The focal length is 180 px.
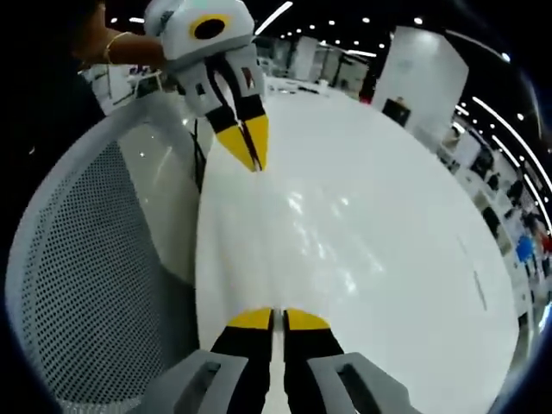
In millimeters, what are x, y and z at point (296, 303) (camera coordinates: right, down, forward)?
(20, 86, 174)

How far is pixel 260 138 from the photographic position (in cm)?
14.5

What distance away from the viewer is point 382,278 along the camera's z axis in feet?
0.68

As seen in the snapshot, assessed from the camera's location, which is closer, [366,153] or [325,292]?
[325,292]

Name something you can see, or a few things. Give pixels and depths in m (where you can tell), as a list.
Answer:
- white bench (388, 241): 0.249 m
- mesh chair (95, 285)

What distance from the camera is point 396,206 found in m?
0.31

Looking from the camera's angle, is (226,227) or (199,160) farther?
(199,160)

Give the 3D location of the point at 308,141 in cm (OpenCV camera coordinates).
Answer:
(7.5, -18.5, 40.1)

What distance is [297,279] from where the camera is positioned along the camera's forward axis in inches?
7.57

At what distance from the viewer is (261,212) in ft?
0.80

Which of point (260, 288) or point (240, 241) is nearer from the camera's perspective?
point (260, 288)

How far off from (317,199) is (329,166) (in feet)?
0.37

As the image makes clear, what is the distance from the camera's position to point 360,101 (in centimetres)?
116.7

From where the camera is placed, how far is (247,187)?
0.27 meters

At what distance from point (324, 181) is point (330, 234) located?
4.46 inches

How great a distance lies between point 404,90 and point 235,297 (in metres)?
2.94

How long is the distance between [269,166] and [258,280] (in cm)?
20.1

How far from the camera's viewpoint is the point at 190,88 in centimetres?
11.6
